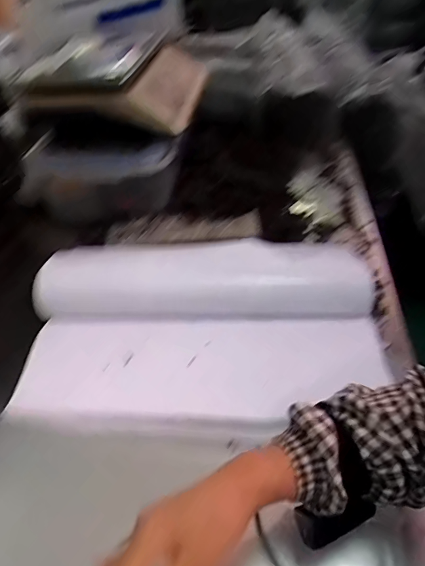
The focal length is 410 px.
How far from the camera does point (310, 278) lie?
2.065ft

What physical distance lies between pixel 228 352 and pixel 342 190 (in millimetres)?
529

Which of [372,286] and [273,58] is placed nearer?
[372,286]

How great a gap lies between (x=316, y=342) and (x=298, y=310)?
2.27 inches

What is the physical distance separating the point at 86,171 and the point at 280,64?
635 millimetres

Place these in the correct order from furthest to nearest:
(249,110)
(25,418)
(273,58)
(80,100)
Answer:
(273,58) > (249,110) > (80,100) > (25,418)

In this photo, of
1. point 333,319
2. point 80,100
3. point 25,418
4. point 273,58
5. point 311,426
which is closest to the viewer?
point 311,426

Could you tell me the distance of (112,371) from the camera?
58.6 centimetres

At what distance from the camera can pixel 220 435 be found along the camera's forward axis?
51.5 cm

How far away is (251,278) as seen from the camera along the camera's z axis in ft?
2.12

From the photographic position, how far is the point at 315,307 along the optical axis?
24.87 inches

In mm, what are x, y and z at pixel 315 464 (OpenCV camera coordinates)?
(82, 145, 326)

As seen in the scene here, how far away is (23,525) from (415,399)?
1.751 ft

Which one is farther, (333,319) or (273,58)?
(273,58)

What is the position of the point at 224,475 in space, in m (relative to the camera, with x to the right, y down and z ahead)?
(0.010, 0.155, 0.326)

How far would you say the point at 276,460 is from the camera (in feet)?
1.08

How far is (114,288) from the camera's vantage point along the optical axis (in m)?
0.65

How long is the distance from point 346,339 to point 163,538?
0.40 meters

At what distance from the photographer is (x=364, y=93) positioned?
116.1cm

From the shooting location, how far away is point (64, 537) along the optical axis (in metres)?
0.55

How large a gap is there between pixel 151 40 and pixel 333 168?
0.53m

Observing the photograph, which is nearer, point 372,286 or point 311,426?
point 311,426

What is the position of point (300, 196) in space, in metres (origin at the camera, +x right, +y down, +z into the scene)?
(0.201, -0.198, 0.929)
